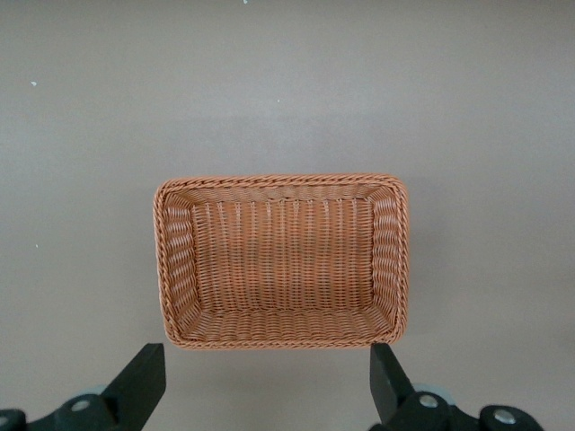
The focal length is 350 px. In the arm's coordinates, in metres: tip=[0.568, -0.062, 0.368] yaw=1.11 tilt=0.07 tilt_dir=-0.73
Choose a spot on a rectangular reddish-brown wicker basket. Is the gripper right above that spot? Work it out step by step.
Rectangular reddish-brown wicker basket: pixel (274, 260)
Going straight down, the gripper lands at: (288, 223)
Gap right in the picture: about -0.022 m
Gap up in the picture: about -0.058 m
Picture right, in the arm's axes = (cos(yaw), sin(yaw)) = (cos(1.11), sin(1.11)) = (0.445, 0.896)
Picture up, in the arm's axes = (-sin(yaw), cos(yaw)) = (-0.896, 0.445)
Move = gap right * picture right + gap up * picture up = -0.022 * (0.445, 0.896) + (-0.058) * (-0.896, 0.445) = (0.042, -0.046) m
Target = tip + move = (0.568, -0.062) + (0.042, -0.046) = (0.610, -0.108) m
Length of the move = sqrt(0.042^2 + (-0.046)^2) = 0.062 m
Lined up (within 0.02 m)? 0.062 >= 0.02, so no
